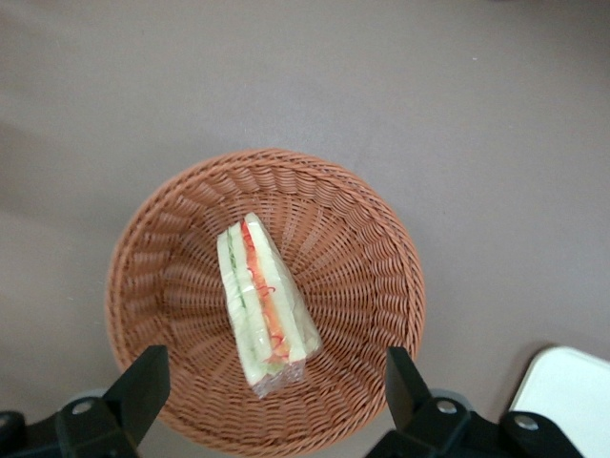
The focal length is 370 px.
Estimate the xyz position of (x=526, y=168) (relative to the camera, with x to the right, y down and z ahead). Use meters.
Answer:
(0.232, -0.069, 0.389)

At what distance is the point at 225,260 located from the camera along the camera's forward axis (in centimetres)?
33.2

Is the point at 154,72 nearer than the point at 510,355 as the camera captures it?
Yes

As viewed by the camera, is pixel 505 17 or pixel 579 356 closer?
pixel 505 17

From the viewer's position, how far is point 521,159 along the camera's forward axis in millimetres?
387

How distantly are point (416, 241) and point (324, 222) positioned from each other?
0.10 m

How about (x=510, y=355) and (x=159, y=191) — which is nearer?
(x=159, y=191)

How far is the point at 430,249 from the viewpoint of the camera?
15.50 inches

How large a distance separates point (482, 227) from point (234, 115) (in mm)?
284

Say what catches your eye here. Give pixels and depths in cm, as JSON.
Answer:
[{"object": "tray", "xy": [567, 391], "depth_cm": 41.5}, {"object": "sandwich", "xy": [262, 305], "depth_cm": 29.1}, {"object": "basket", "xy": [372, 248], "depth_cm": 36.9}]

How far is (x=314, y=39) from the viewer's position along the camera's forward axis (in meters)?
0.37

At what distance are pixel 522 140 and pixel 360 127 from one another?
0.564ft

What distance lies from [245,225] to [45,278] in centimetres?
22.5

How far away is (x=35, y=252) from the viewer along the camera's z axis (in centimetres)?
37.7

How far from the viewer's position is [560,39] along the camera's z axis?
376 millimetres

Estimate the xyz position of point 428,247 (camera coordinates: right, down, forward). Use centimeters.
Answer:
(12.9, 1.4, 39.3)

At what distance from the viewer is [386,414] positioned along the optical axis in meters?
0.41

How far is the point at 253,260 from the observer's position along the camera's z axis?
0.32 metres
